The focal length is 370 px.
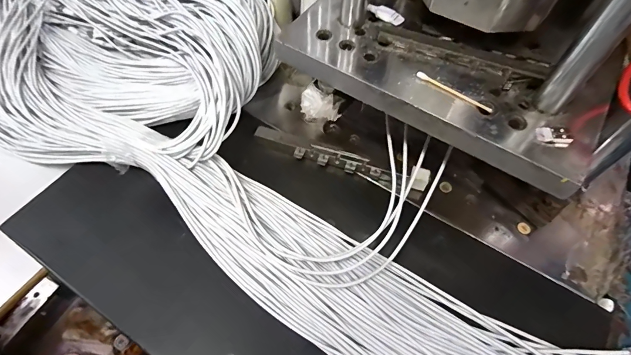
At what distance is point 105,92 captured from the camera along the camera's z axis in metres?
0.46

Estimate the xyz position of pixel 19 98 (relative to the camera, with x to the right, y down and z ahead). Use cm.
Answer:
(-36.2, -9.7, 46.2)

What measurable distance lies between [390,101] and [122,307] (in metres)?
0.41

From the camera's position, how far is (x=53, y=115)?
17.13 inches

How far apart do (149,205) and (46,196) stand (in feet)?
0.35

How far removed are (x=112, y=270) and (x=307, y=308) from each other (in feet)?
0.92

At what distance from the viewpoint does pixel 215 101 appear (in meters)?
0.38

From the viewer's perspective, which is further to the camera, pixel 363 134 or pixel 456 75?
pixel 363 134

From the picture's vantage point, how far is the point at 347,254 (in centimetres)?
33.9

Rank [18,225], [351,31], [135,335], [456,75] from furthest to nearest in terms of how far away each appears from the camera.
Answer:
[135,335] → [18,225] → [351,31] → [456,75]

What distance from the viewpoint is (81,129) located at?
415mm

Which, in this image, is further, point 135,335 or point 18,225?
point 135,335

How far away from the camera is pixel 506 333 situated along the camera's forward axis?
1.063 feet

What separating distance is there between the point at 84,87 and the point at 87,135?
0.10m

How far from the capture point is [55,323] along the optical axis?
0.96 meters

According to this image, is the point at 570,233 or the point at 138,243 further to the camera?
the point at 138,243

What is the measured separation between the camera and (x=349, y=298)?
12.85 inches

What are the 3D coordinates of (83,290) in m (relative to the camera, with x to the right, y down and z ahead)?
(-0.278, 0.135, 0.447)

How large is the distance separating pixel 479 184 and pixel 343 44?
21.3 centimetres

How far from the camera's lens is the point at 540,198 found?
37.1cm

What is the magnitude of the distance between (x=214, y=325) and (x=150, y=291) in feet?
0.32

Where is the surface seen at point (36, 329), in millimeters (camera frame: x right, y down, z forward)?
(-691, 377, 921)

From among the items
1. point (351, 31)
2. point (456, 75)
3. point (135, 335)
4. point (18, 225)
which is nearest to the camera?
point (456, 75)
